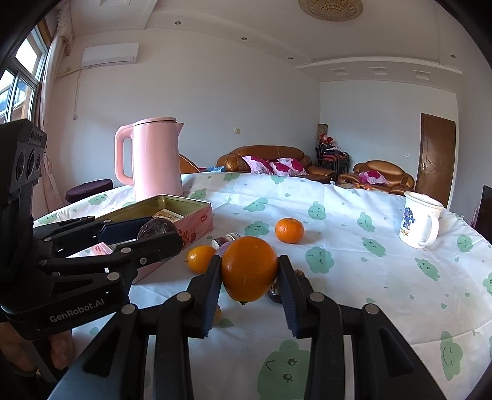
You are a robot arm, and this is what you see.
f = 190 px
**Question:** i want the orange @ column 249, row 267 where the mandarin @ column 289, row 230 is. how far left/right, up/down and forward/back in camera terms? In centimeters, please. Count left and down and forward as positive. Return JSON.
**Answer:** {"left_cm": -6.3, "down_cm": -0.2, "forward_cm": 18.9}

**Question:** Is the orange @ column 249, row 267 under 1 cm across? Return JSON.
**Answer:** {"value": false}

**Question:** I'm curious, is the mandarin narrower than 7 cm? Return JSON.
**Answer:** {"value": true}

